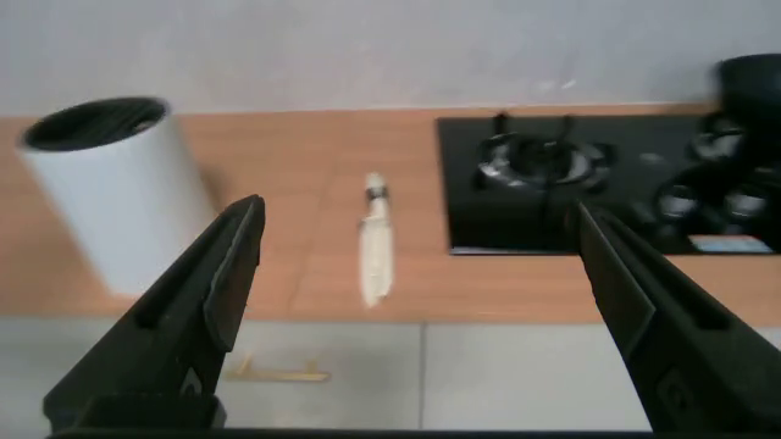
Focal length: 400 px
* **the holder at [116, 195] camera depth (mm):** 403
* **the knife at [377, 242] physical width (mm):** 46
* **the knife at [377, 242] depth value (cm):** 53.3
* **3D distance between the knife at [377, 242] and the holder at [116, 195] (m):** 0.298
